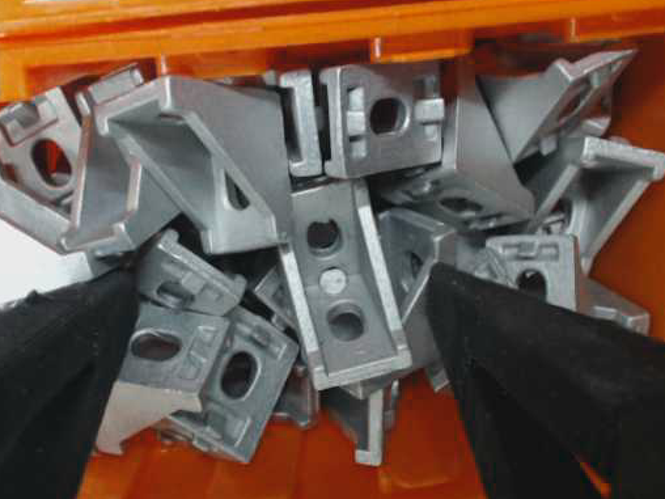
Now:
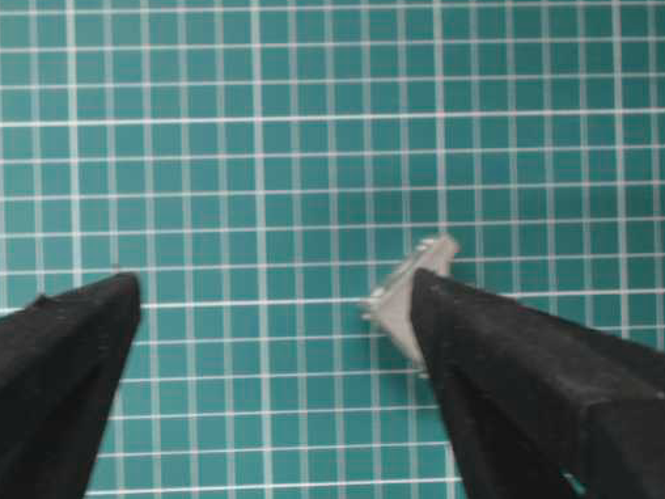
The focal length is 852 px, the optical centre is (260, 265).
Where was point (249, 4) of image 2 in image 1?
out of view
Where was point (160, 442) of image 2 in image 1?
out of view
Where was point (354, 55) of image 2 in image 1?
out of view
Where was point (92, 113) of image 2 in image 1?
out of view
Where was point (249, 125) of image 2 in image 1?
out of view
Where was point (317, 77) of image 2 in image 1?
out of view
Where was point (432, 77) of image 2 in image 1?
out of view
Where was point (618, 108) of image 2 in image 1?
out of view
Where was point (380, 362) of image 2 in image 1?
out of view
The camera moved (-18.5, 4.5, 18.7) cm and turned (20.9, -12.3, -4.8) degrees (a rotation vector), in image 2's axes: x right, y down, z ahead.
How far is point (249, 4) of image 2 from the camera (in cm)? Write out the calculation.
Same point in image 1: out of view, so can't triangulate
Depth by eye ≈ 22.3 cm
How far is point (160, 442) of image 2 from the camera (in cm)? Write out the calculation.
Same point in image 1: out of view, so can't triangulate
Depth by eye ≈ 22.4 cm
